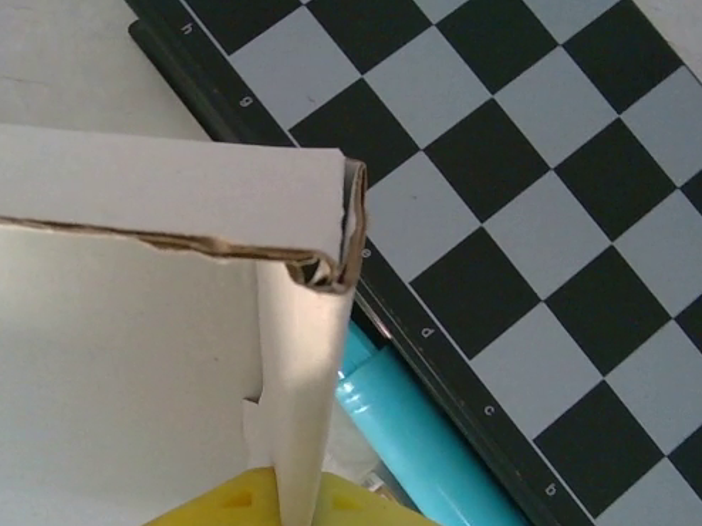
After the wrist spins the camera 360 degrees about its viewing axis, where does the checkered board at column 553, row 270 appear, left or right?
Right.

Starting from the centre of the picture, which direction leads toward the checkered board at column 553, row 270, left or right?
Right.

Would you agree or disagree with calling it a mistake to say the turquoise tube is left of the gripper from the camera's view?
Agree.

